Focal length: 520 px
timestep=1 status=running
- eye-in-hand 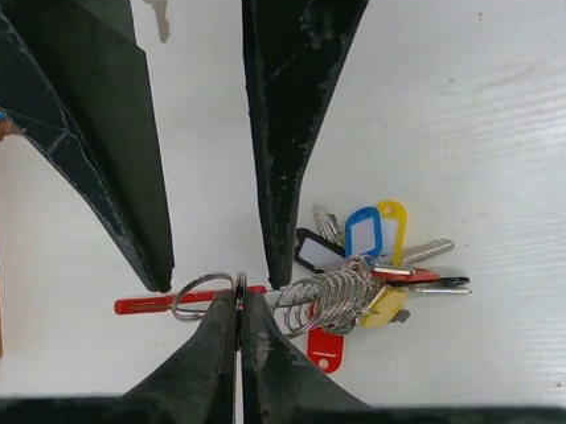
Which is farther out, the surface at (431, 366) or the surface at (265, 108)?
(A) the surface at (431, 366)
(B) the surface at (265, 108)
A

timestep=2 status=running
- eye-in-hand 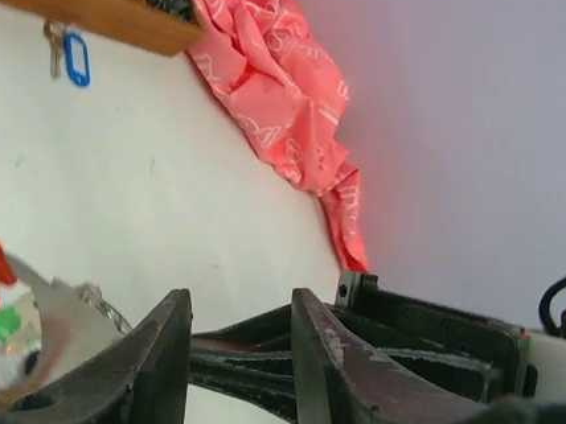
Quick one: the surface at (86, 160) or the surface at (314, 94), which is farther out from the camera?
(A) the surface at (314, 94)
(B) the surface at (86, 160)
A

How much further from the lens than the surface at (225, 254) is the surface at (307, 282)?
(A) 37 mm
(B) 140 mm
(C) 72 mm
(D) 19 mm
B

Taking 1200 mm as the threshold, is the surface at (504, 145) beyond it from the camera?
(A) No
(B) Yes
A

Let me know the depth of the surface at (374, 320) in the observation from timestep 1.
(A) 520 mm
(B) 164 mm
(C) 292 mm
C

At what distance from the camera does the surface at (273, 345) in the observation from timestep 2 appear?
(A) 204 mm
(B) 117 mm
A

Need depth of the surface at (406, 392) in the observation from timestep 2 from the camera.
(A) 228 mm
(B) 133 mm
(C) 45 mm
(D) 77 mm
D

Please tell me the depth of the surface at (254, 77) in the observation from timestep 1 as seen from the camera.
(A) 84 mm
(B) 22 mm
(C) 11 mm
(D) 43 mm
A

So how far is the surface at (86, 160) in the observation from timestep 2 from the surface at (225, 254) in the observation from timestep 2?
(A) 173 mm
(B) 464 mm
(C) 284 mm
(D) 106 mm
A

